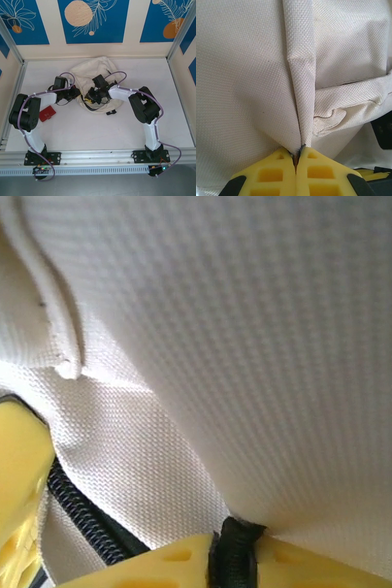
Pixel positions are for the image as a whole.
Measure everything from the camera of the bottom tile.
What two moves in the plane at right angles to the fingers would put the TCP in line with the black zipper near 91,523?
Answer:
3.3 cm left / 0.6 cm up
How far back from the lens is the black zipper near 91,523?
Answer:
9.4 cm
